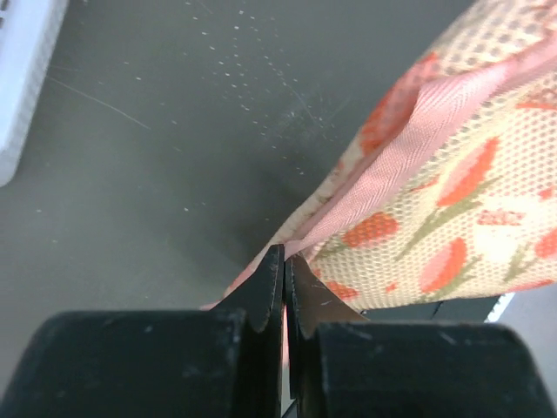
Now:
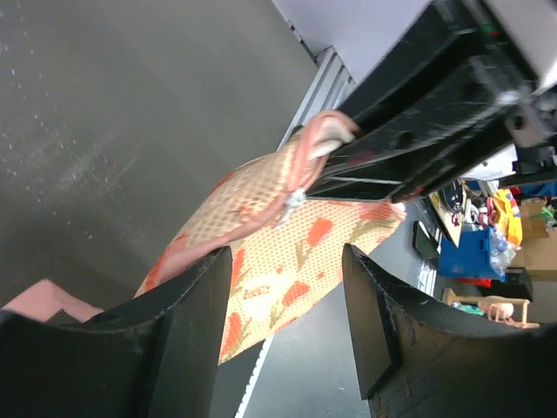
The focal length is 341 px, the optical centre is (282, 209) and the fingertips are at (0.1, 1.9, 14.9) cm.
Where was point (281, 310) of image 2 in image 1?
[530, 260]
